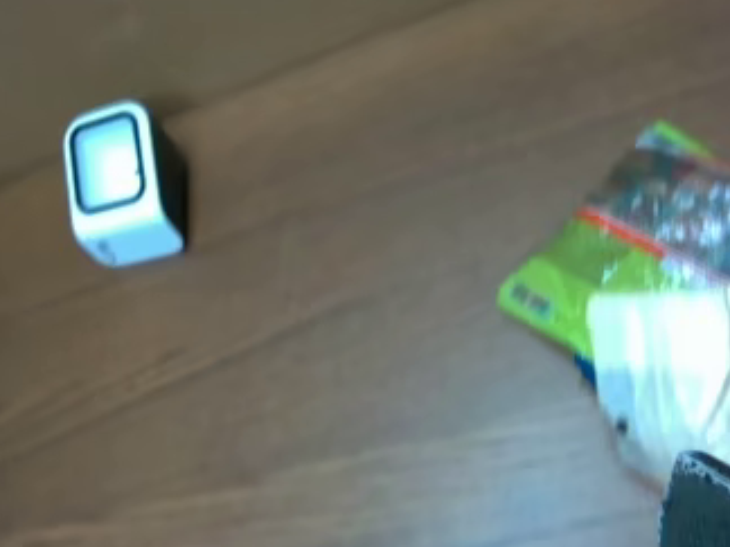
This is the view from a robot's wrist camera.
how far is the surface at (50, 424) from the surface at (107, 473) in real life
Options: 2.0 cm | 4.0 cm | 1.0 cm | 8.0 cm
8.0 cm

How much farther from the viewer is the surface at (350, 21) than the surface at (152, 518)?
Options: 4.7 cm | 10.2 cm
10.2 cm

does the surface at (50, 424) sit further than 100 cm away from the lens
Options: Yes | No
No

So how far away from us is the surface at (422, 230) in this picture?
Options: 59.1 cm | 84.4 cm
59.1 cm

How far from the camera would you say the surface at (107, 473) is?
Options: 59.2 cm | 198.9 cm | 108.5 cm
59.2 cm

